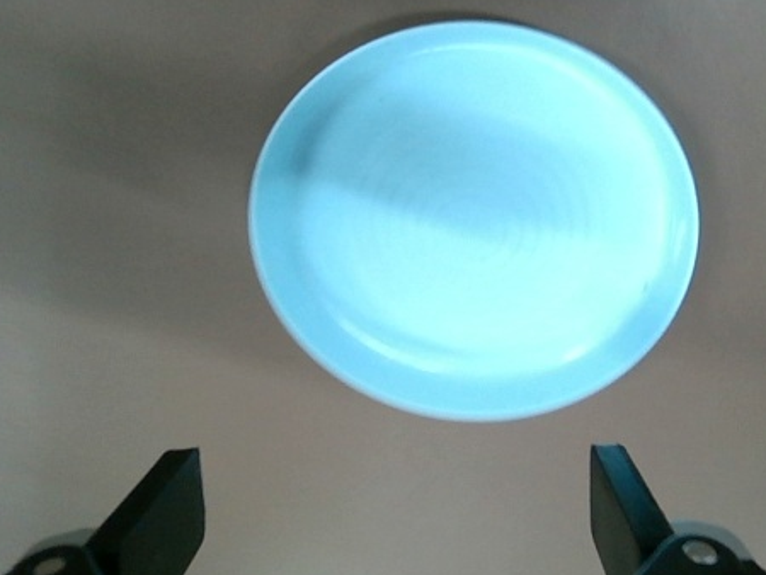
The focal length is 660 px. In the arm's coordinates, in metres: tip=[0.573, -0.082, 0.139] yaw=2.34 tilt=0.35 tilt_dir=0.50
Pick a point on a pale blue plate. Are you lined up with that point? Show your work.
Pale blue plate: pixel (475, 198)
Where the gripper would land: (442, 216)
Offset right in the picture ≈ 0.014 m
Offset up in the picture ≈ 0.009 m
Picture right, in the arm's axes = (cos(yaw), sin(yaw)) = (cos(2.34), sin(2.34)) = (-0.696, 0.718)
Picture up, in the arm's axes = (-sin(yaw), cos(yaw)) = (-0.718, -0.696)
Move = offset right × picture right + offset up × picture up = 0.014 × (-0.696, 0.718) + 0.009 × (-0.718, -0.696) = (-0.016, 0.004) m
Goal = tip + move = (0.573, -0.082) + (-0.016, 0.004) = (0.557, -0.078) m
Distance to move = √((-0.016)² + 0.004²) = 0.016 m
Lined up (within 0.02 m)? 0.016 < 0.02, so yes
